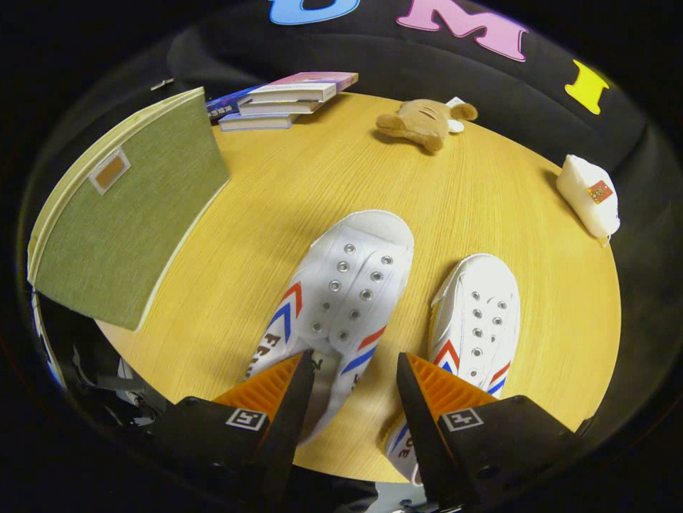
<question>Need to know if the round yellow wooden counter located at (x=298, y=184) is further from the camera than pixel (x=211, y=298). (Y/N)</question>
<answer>Y.</answer>
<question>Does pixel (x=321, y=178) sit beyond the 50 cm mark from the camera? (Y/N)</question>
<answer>N.</answer>
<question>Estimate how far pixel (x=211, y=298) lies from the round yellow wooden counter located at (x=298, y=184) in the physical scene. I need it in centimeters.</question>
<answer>19.0 cm.</answer>
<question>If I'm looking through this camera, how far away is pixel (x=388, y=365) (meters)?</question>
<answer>0.178 m.</answer>
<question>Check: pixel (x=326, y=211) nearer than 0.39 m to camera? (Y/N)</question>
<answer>Y.</answer>
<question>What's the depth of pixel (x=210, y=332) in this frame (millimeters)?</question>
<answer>192 mm.</answer>
